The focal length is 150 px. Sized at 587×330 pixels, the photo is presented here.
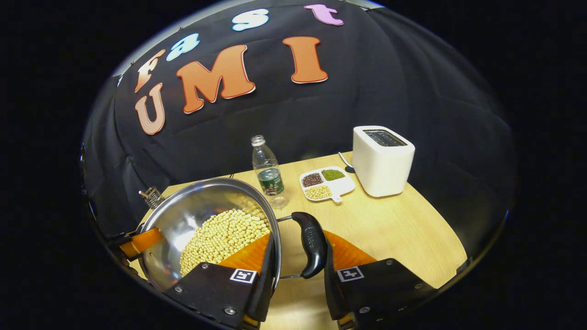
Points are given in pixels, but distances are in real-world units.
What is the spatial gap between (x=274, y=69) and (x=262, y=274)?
0.674 meters

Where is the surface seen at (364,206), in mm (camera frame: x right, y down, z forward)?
(182, 112, 339)

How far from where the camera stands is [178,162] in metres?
0.632

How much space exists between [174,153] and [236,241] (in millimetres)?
750

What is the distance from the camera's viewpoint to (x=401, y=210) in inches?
11.32

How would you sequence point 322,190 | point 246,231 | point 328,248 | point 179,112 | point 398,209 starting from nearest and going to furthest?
point 328,248, point 246,231, point 398,209, point 322,190, point 179,112

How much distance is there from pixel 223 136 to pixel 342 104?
56.9cm

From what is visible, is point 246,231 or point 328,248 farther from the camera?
point 246,231

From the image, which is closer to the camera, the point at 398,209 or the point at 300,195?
the point at 398,209

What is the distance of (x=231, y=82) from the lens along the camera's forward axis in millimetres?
466

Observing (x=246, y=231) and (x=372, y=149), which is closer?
(x=246, y=231)

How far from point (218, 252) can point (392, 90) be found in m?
0.913

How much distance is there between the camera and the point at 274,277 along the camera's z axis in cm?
8.0

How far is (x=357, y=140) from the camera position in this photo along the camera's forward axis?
41.6 centimetres

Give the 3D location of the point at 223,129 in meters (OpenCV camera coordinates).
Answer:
(-0.324, -0.206, 0.590)

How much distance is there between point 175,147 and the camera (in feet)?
1.921

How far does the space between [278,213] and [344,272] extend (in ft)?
1.119

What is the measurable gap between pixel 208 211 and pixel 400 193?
1.572 feet

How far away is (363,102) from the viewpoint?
0.570 m

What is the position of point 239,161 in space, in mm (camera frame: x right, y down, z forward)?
(-270, -43, 688)

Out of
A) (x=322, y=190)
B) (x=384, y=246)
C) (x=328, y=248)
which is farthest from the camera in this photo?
(x=322, y=190)

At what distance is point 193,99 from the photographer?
468mm

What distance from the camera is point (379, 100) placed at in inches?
21.83
